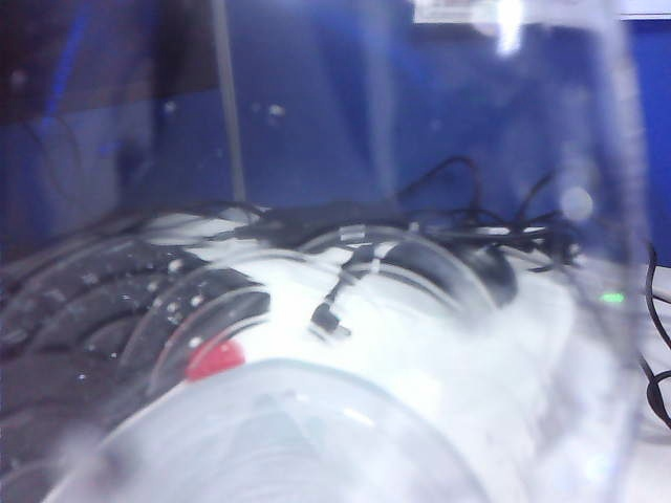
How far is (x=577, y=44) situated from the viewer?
18.79 inches

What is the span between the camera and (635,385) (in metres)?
0.32

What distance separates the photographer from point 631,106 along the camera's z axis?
0.47 metres

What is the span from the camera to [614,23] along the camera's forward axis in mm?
457

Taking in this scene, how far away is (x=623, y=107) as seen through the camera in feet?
1.56

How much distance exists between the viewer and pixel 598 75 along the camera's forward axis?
1.565 ft

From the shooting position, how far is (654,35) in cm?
44.2

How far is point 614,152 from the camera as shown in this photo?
486mm

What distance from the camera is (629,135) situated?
478mm
